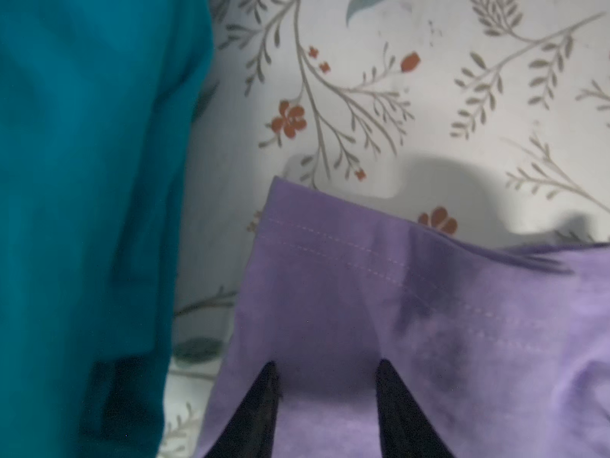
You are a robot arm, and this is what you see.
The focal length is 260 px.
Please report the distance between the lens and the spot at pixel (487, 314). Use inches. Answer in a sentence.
The spot at pixel (487, 314) sits about 3.6 in away.

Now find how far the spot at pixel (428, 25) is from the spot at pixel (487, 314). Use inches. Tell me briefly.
Straight line: 4.3 in.

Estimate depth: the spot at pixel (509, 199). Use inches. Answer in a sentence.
It's 3.8 in away.

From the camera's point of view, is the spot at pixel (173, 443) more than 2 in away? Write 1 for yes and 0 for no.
1

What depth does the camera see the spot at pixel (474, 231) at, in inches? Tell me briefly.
Looks like 3.8 in.

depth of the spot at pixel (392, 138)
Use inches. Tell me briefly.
Maybe 3.9 in.

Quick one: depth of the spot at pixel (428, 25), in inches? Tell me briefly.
Maybe 3.9 in.

